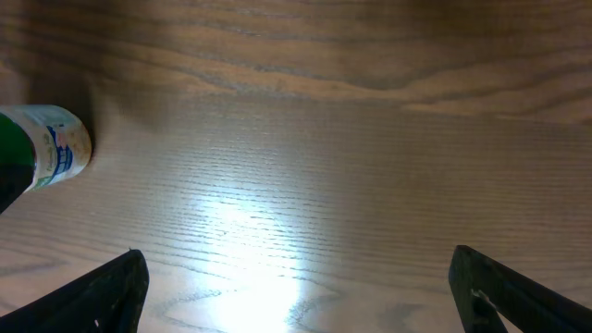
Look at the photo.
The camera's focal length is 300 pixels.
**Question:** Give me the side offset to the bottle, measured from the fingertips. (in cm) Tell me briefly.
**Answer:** Just about 18.0 centimeters to the left.

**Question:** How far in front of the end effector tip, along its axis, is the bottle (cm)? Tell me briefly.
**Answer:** About 12.9 centimeters, forward only.

